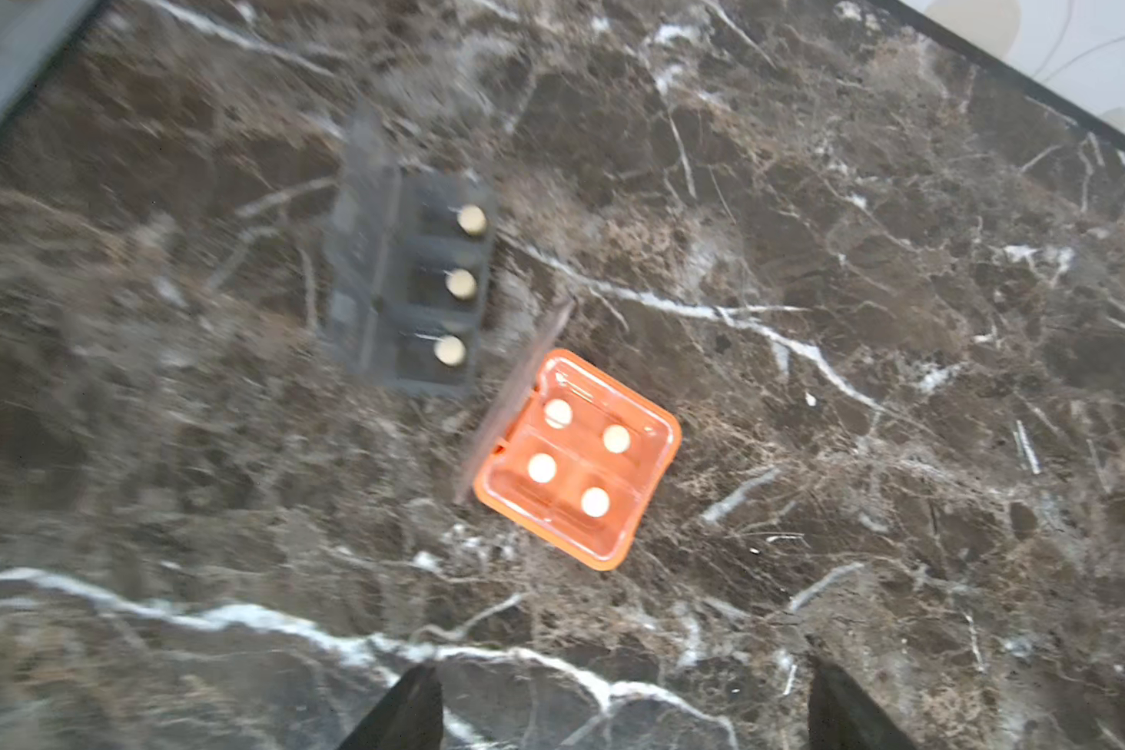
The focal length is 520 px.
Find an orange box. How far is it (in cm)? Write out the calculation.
Position in the image: (579, 458)
Edges: (504, 388), (659, 482)
Size in the image = √((659 - 504)² + (482 - 388)²) = 181 px
Actual size ≈ 7.4 cm
Distance from the camera = focal length × actual size / size in the image = 520 × 7.4 / 181 = 21.3 cm
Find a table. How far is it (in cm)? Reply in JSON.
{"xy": [929, 423], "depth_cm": 25.7}
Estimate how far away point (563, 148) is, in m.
0.25
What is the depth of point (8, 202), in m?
0.21
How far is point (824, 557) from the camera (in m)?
0.24
